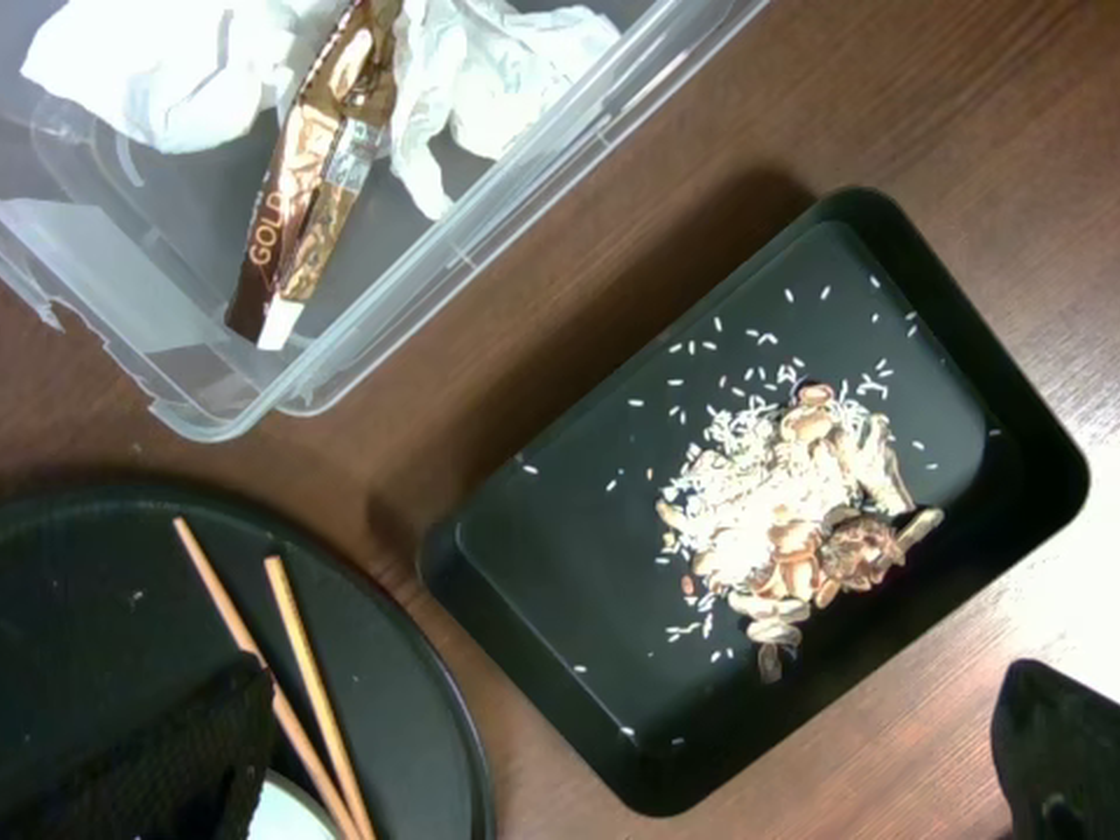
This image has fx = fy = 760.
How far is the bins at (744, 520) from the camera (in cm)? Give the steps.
Actual span ≈ 27.9 cm
Opposite edges: (528, 694), (987, 327)
Span in the image = √((987 − 528)² + (694 − 327)²) = 588 px
Depth = focal length × actual span / span in the image = 760 × 27.9 / 588 = 36.1 cm
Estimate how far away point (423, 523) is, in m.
0.387
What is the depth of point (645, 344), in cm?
37.3
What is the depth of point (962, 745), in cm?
40.3
